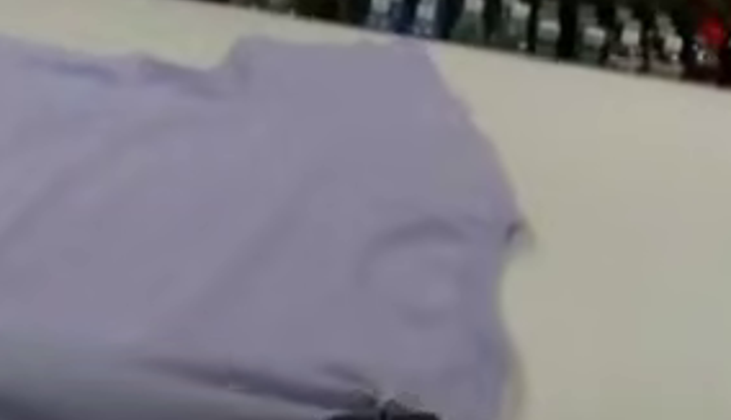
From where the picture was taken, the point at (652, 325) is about 425 millimetres away.
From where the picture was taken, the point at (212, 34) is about 703 millimetres away.
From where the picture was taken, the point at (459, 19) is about 1547 millimetres away.
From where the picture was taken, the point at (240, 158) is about 526 millimetres away.
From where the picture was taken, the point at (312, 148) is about 549 millimetres away.
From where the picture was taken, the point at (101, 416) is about 317 millimetres away.
